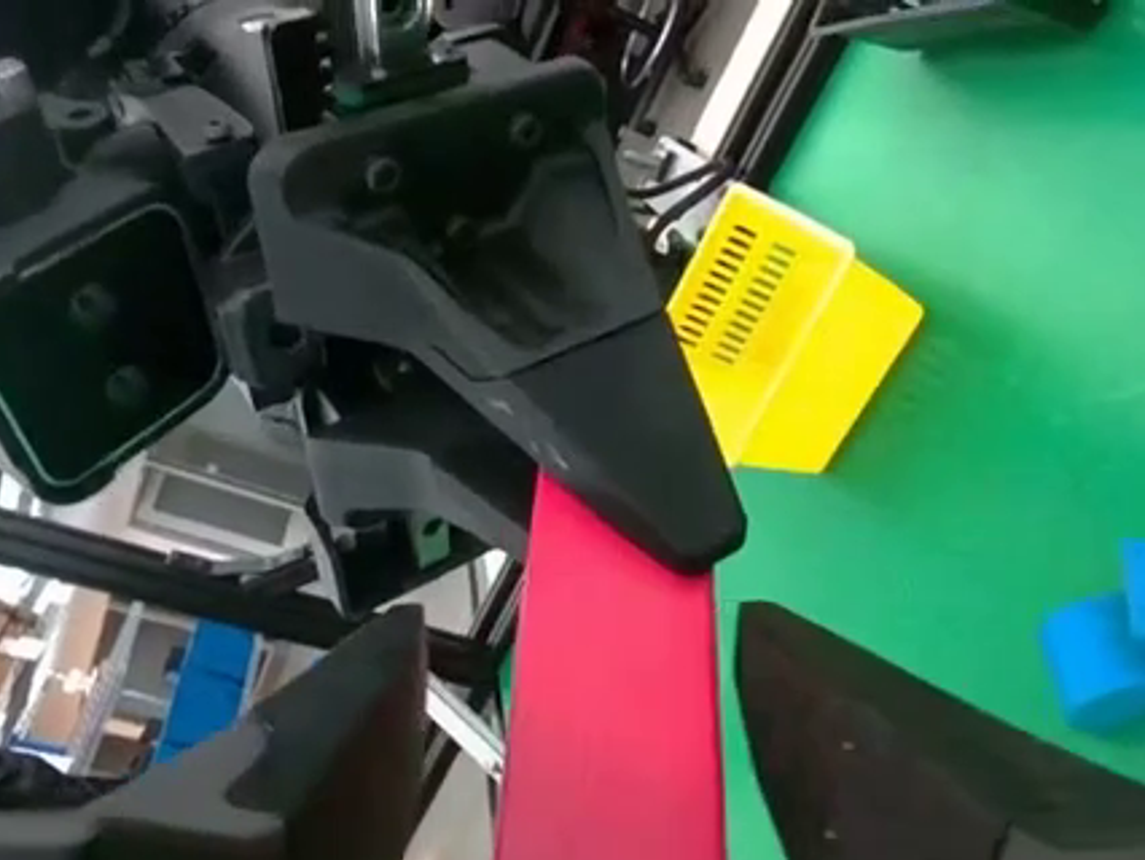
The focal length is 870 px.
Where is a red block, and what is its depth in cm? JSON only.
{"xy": [611, 850], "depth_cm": 9.4}
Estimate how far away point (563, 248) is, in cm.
14.0
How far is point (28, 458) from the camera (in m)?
0.153
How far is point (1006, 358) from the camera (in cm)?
34.3
